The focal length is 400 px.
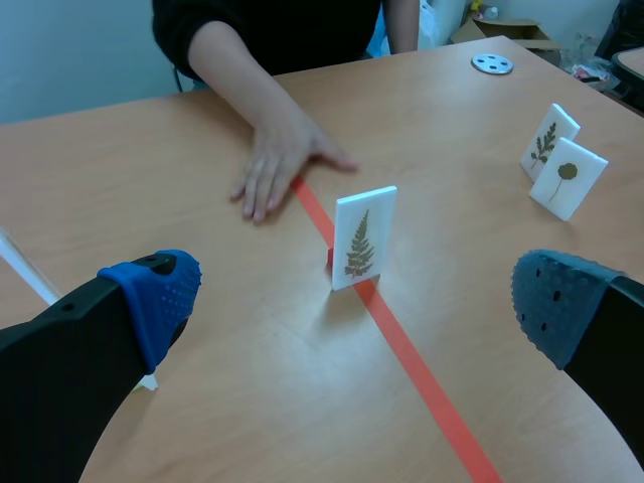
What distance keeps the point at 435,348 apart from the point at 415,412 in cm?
6.2

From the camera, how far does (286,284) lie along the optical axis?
39.1cm

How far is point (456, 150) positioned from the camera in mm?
532

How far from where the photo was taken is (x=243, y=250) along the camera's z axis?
414mm

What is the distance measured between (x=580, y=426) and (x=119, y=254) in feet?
1.477

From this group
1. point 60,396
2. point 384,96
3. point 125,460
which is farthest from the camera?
point 384,96

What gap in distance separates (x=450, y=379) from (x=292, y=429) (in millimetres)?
140

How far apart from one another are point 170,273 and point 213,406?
10.16 inches

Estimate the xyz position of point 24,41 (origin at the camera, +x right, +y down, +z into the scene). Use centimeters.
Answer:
(-62.7, -43.4, 81.8)

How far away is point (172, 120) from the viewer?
0.542 meters

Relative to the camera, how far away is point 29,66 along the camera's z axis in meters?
0.849

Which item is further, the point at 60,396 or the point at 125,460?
the point at 125,460

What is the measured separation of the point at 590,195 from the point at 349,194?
30.9cm

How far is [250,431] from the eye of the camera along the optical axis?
0.308 metres

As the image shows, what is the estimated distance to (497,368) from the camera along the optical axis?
0.348 metres

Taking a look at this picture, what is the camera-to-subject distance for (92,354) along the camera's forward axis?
2.92 inches

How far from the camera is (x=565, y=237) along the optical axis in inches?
17.62

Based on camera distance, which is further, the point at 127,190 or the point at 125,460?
the point at 127,190

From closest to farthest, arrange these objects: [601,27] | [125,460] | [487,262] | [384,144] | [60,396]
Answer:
[60,396] → [125,460] → [487,262] → [384,144] → [601,27]

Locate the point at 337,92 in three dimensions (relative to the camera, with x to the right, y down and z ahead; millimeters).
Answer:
(19, -241, 605)

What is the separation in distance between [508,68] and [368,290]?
55.1 cm

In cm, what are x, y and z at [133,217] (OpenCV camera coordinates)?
(-21.1, -3.5, 43.2)

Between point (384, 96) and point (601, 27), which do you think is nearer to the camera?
point (384, 96)
